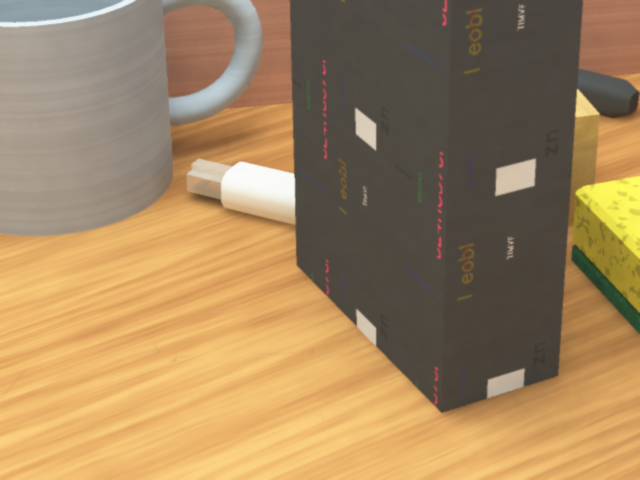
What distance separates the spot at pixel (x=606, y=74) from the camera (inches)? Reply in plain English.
26.3 inches or so.
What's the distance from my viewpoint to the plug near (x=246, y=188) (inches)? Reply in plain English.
The depth is 22.3 inches.
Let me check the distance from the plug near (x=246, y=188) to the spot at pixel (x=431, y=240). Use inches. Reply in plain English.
roughly 5.1 inches
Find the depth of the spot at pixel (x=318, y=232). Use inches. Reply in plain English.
The camera is 20.5 inches from the spot at pixel (x=318, y=232).
